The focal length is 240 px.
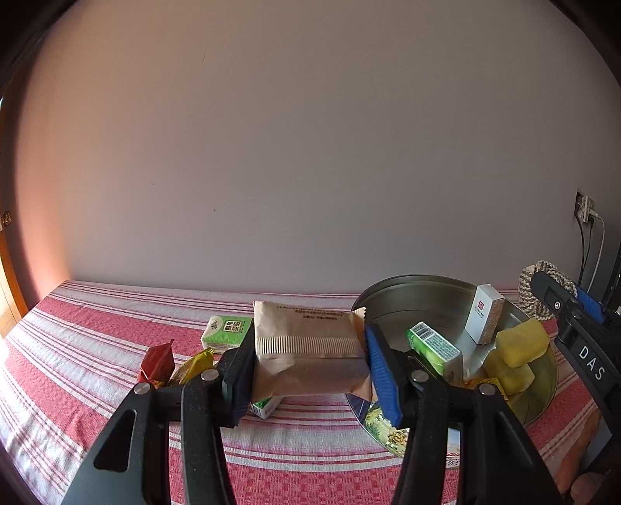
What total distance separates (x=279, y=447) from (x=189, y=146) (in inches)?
15.22

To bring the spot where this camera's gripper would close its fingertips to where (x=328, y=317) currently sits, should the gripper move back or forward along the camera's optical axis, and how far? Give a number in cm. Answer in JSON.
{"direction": "back", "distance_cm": 2.7}

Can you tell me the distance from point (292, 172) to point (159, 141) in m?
0.223

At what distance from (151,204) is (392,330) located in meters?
0.415

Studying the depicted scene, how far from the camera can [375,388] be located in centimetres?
8.6

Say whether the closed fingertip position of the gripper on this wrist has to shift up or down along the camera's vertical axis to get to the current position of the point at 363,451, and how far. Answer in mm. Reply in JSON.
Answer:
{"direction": "down", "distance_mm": 122}

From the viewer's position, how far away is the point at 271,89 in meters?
0.258

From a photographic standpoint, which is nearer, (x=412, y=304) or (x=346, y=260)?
(x=412, y=304)

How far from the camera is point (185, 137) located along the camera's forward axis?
0.281 m

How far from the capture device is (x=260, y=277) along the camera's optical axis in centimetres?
38.2

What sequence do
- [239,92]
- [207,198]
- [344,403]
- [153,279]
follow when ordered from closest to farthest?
1. [344,403]
2. [239,92]
3. [207,198]
4. [153,279]

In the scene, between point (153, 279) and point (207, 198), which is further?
point (153, 279)

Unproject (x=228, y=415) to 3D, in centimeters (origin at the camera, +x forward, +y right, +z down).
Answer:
(6.1, -2.6, 4.7)

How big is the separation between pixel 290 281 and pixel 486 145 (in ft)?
1.365

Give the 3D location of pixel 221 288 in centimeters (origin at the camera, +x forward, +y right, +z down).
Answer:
(39.0, -15.4, 3.8)

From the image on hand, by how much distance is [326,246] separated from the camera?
0.360 m

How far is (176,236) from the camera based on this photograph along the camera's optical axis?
1.139 feet

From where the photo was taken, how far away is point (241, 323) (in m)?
0.267

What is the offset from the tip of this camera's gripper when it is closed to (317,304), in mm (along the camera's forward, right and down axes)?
(236, 10, 24)

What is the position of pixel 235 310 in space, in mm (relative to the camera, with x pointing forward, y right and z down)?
(341, -114, 65)

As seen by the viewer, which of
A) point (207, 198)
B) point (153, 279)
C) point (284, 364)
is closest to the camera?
point (284, 364)

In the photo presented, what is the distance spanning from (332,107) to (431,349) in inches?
12.38

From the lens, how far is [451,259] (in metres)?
0.375

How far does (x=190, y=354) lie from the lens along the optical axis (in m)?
0.247

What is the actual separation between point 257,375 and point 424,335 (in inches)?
7.11

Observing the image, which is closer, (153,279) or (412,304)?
(412,304)

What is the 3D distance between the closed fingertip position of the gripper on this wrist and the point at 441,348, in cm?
13.3
